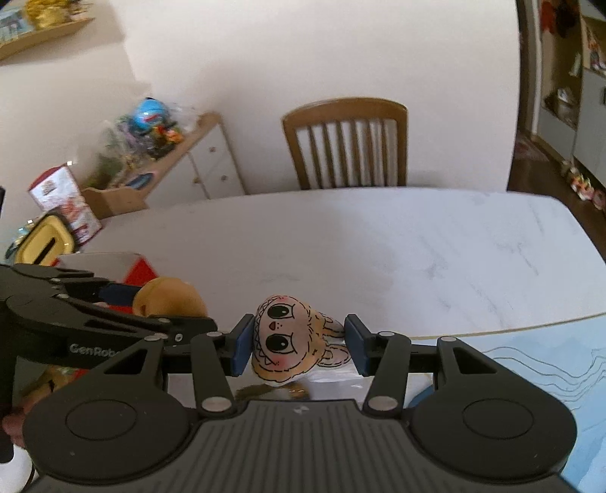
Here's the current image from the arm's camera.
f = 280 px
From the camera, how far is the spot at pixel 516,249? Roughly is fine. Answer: 33 cm.
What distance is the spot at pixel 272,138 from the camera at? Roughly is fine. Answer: It's about 113 cm away.
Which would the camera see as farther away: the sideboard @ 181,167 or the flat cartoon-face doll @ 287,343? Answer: The sideboard is deeper.
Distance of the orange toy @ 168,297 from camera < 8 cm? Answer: No.
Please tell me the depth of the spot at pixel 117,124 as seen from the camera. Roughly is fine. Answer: I'd say 83 cm.
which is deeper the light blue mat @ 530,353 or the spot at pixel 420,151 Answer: That would be the spot at pixel 420,151.
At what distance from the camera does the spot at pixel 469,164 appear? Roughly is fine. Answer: Estimated at 104 cm.
